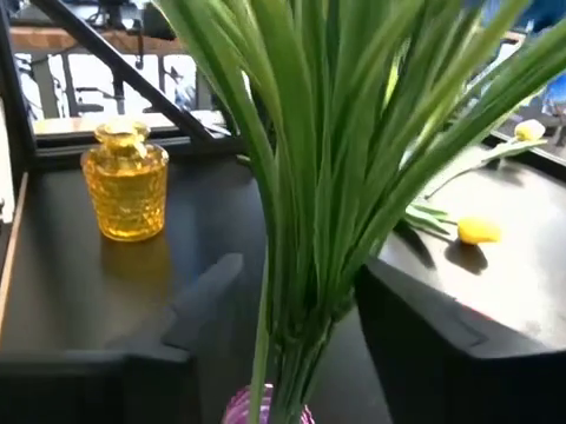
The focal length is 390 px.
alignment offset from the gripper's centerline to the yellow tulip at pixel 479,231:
Right 19.6 cm and down 9.9 cm.
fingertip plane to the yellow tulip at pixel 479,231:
25.2 cm.
